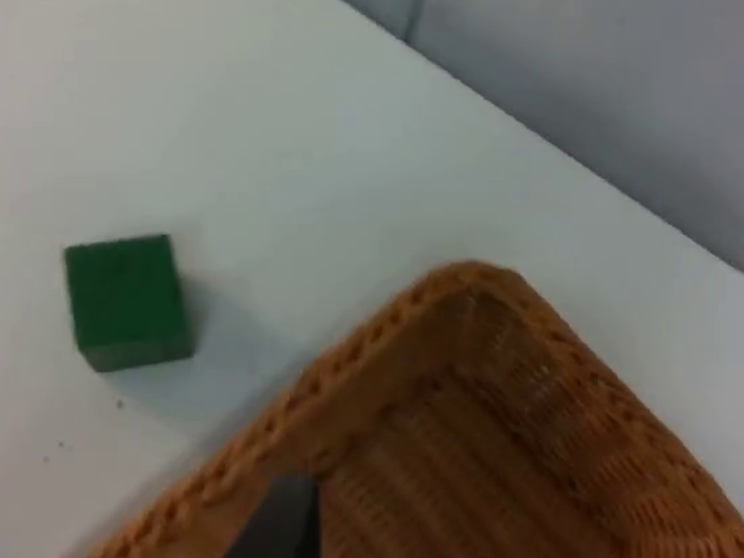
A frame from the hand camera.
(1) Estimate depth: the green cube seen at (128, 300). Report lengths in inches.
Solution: approximately 14.8 inches
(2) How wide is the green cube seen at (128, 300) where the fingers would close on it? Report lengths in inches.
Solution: approximately 1.9 inches
